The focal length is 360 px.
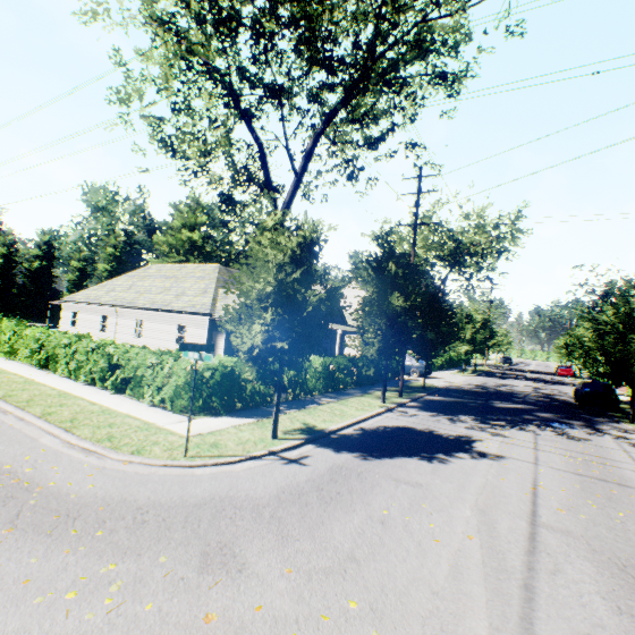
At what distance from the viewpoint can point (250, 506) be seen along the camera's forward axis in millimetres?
6273

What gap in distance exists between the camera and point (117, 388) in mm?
13071

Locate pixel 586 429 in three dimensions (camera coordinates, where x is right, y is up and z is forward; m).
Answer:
(11.64, -4.83, 15.85)

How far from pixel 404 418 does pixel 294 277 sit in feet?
27.0

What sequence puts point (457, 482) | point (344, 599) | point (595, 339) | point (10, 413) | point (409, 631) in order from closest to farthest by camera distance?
1. point (409, 631)
2. point (344, 599)
3. point (457, 482)
4. point (10, 413)
5. point (595, 339)

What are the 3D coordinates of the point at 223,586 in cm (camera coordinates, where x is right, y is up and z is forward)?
(-111, -319, 434)

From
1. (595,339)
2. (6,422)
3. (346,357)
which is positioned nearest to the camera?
(6,422)

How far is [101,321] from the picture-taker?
31.0 meters

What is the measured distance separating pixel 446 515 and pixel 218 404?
7.28m

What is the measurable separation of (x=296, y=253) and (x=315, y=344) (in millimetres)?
2805

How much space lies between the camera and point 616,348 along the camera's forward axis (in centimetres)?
1874

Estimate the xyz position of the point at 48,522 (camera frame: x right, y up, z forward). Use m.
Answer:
(-3.86, -2.94, 5.22)

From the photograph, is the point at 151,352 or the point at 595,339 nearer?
the point at 151,352

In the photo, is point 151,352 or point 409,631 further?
point 151,352

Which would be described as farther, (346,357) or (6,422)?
(346,357)

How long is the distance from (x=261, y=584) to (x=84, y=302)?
114 ft

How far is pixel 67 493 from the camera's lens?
19.8 ft

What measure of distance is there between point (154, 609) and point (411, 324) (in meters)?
13.1

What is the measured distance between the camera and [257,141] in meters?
17.9

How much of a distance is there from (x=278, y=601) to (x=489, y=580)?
2.90 m

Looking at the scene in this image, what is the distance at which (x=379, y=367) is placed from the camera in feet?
75.0

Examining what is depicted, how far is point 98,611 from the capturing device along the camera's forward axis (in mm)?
3796

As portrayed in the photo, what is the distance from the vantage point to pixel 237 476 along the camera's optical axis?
7395mm
